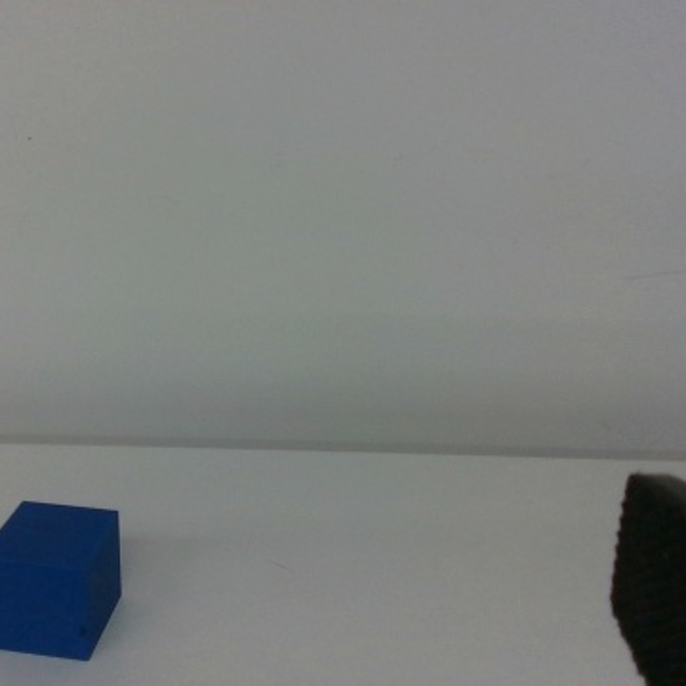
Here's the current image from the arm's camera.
left shift needed to align gripper with the blue cube at (52, 555)?
Yep.
How far to go forward till I'm level with the blue cube at (52, 555) in centimetres?
~24.6cm.
